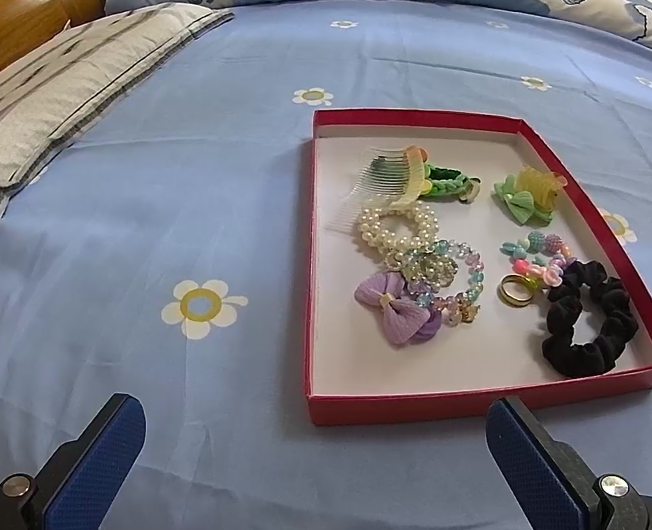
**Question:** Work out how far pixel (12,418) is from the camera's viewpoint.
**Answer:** The camera is 7.1 in from pixel (12,418).

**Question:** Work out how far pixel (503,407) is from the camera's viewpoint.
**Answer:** The camera is 3.9 in from pixel (503,407).

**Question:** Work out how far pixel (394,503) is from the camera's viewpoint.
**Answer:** The camera is 6.2 in from pixel (394,503).

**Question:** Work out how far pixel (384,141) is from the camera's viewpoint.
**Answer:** The camera is 14.5 in from pixel (384,141).

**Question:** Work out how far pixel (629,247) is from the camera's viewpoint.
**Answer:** The camera is 10.7 in from pixel (629,247).

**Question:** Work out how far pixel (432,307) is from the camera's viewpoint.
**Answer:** The camera is 8.7 in from pixel (432,307).

